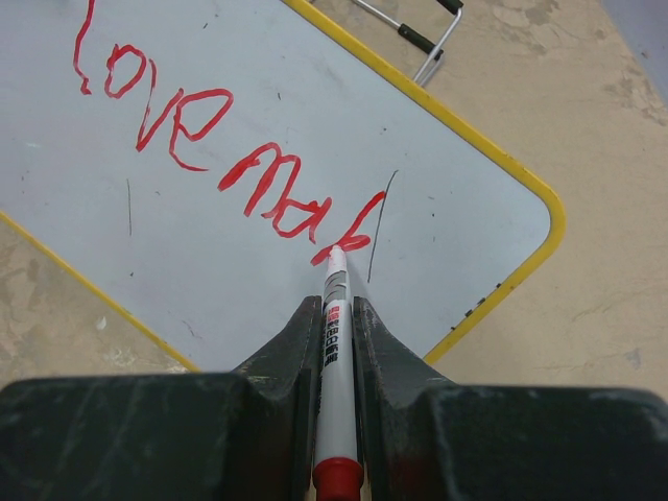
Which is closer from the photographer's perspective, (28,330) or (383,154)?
(383,154)

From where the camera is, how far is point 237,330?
0.227 meters

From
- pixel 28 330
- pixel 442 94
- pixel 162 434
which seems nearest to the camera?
pixel 162 434

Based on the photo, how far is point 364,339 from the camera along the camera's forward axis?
103 millimetres

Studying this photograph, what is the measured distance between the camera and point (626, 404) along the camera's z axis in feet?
0.110

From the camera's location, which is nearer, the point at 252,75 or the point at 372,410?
the point at 372,410

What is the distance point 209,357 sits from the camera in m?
0.237

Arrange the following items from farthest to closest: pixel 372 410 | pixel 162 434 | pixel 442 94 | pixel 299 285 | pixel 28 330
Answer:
pixel 442 94 > pixel 28 330 > pixel 299 285 > pixel 372 410 > pixel 162 434

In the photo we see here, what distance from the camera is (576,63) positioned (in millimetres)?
441

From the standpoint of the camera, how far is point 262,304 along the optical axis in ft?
0.710

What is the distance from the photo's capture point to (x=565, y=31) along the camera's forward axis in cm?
45.2

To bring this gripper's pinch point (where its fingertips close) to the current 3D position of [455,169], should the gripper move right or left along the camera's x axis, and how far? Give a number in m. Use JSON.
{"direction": "right", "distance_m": 0.048}

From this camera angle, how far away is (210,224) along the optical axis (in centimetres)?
21.0

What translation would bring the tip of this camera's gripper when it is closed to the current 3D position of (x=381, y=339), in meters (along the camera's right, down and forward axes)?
(0.011, 0.003, -0.047)

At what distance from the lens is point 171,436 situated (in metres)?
0.031

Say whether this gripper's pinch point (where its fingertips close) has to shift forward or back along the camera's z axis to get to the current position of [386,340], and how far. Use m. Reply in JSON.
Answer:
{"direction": "back", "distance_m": 0.047}

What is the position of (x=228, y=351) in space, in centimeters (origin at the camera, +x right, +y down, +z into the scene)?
(-6.5, 5.4, 23.3)

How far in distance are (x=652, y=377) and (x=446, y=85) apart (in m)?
0.332

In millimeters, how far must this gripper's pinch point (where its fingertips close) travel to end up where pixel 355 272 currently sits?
46

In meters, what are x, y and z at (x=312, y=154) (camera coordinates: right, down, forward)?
(-0.013, -0.046, 0.184)

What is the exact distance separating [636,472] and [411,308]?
16.1 cm

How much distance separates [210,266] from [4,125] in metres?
0.136

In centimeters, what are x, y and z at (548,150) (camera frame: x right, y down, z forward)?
(20.6, -10.6, 40.7)

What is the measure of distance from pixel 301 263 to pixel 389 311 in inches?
1.92

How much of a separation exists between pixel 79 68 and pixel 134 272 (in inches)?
4.25

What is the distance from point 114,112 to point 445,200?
0.168 meters
